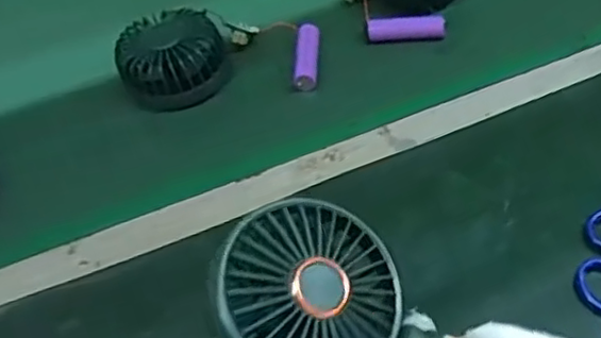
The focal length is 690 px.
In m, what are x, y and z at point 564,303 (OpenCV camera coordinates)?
(0.166, 0.085, 0.407)

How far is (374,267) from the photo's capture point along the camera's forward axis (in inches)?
12.94

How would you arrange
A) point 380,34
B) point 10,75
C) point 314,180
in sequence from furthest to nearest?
point 10,75, point 380,34, point 314,180

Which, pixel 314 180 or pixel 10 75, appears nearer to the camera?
pixel 314 180

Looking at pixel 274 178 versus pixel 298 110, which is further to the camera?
pixel 298 110

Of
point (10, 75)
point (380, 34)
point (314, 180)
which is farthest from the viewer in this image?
point (10, 75)

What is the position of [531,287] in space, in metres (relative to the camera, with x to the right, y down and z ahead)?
(0.147, 0.076, 0.417)

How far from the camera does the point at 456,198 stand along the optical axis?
0.472m

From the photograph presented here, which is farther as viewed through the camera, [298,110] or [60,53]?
[60,53]

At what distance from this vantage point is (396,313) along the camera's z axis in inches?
12.56

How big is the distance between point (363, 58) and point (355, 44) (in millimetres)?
15

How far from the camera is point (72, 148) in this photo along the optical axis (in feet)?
2.047

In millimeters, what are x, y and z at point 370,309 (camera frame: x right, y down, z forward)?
(33, 65, 315)

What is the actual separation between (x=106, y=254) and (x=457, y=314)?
0.254 metres

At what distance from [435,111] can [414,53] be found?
12.9cm

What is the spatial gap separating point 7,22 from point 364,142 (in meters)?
0.462

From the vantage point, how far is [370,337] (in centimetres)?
30.7

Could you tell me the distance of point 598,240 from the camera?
42.3 centimetres

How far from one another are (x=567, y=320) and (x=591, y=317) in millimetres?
16

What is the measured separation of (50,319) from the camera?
18.62 inches

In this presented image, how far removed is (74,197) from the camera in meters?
0.617

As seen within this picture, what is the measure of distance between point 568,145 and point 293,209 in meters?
0.265

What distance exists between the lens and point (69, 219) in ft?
2.009
